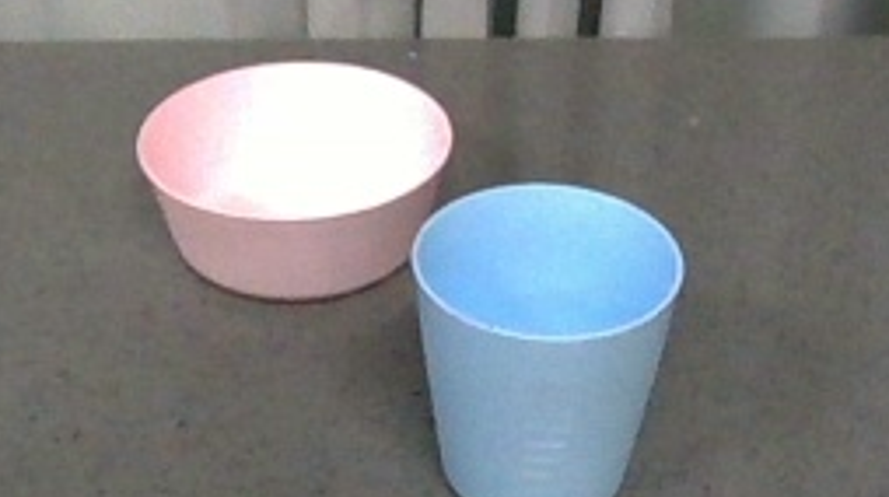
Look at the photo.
Question: What gripper opening do I need for the pink bowl? [cm] Round it. Just the number.
Answer: 12

Question: What depth would a depth sensor at the camera report for the pink bowl? [cm] Round it. Just the number.
Answer: 59

